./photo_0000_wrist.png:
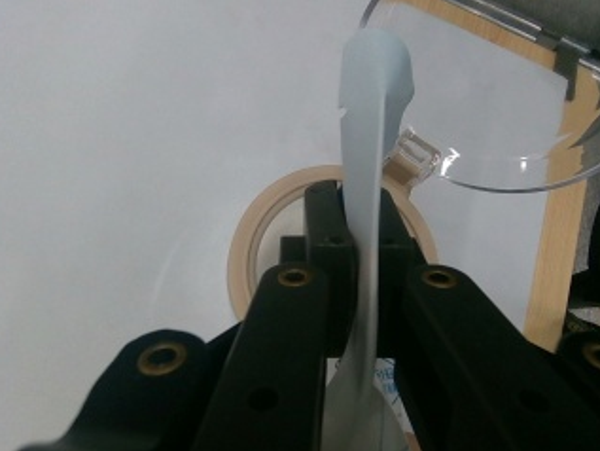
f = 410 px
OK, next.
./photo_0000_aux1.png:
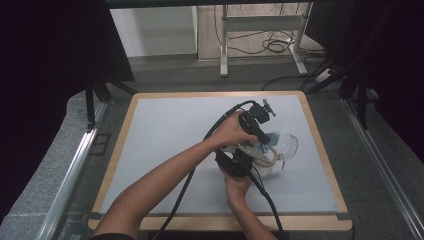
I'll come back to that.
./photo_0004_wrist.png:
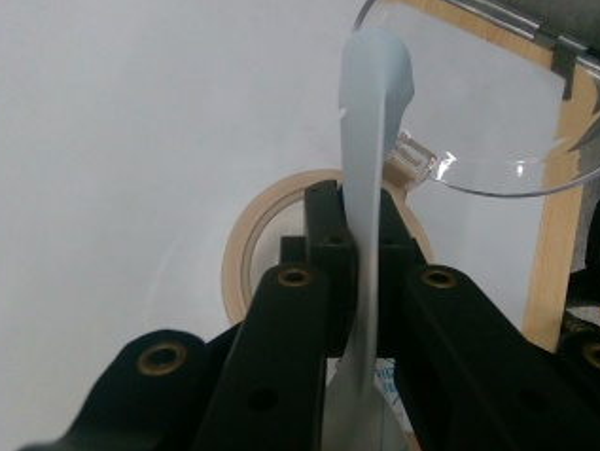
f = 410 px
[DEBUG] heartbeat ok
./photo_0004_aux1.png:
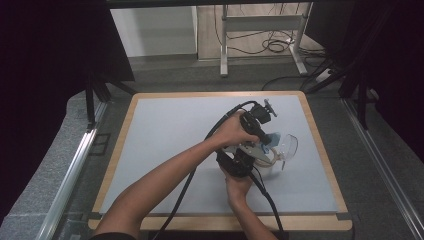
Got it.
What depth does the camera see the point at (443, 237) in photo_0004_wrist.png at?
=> 269 millimetres.
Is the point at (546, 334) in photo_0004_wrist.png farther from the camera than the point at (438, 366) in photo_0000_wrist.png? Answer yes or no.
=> Yes.
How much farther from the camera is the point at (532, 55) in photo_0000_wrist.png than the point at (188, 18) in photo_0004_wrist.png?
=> 52 millimetres.
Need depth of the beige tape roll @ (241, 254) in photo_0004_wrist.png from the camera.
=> 149 millimetres.
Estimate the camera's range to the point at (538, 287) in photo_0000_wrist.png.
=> 276 millimetres.
